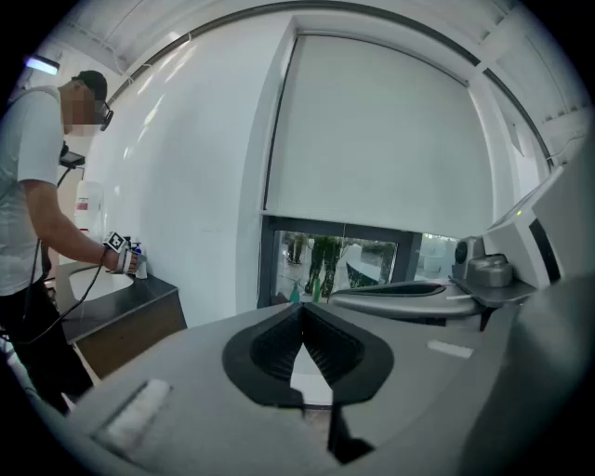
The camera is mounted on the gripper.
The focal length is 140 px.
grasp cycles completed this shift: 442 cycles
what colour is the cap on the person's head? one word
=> Black
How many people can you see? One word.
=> One
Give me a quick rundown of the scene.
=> Fisheye view of a bright white room, with a grey device and a black V-shaped part in the foreground. A person stands at a counter with a basin on the left, reaching toward some bottles. Behind is a window mostly covered by a pale blind, with greenery visible through the bottom.
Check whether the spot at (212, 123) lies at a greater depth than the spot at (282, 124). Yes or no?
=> No
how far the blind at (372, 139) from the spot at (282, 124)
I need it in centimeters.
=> Roughly 42.6 cm
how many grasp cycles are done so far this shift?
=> 442 grasp cycles have been completed this shift.
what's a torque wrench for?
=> Tightening fasteners to a set torque
